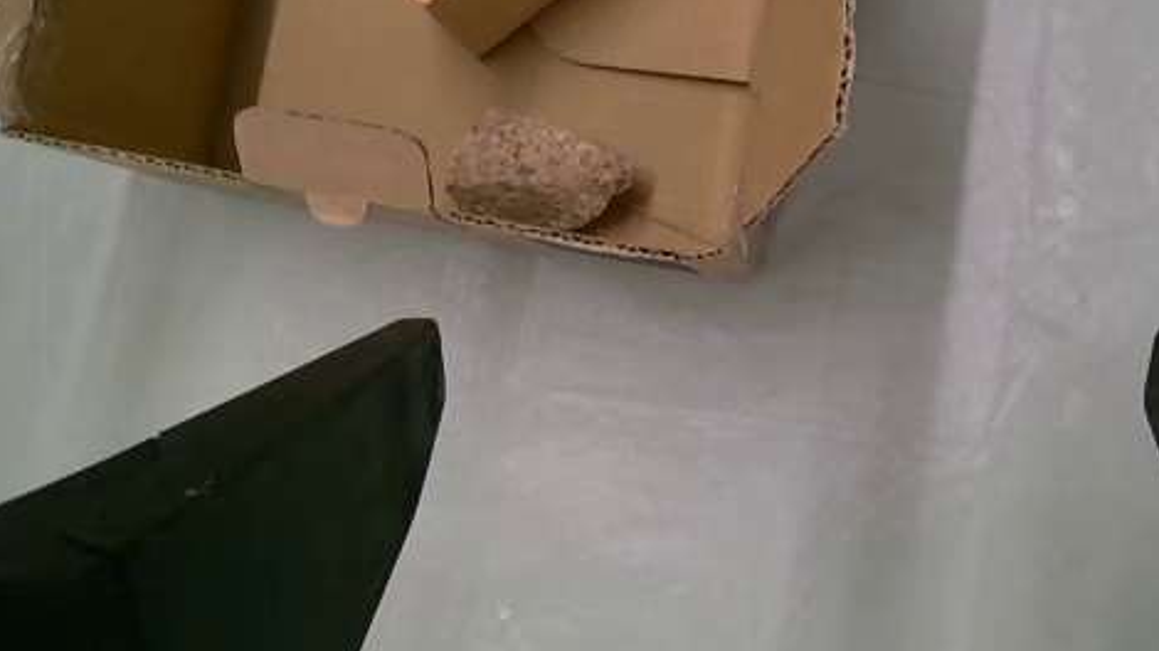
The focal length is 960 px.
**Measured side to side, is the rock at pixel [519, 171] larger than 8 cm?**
No

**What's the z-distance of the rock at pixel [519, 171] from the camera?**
Roughly 35.4 cm

